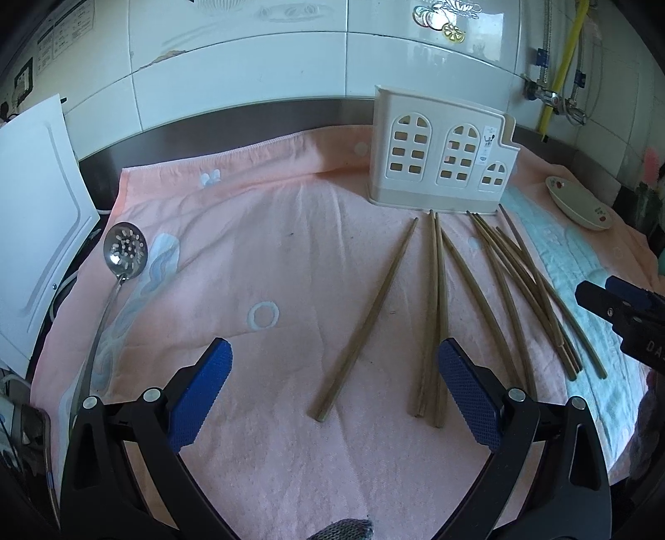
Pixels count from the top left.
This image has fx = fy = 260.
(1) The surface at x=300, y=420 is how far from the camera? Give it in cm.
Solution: The surface at x=300, y=420 sits about 13.9 cm away.
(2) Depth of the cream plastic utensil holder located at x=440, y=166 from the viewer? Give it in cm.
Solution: Looks like 26.3 cm.
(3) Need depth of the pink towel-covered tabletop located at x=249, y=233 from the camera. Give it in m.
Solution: It's about 0.261 m away.
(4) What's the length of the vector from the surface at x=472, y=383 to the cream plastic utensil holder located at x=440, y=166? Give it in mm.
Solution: ~257 mm
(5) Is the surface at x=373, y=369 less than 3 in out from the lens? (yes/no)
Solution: No
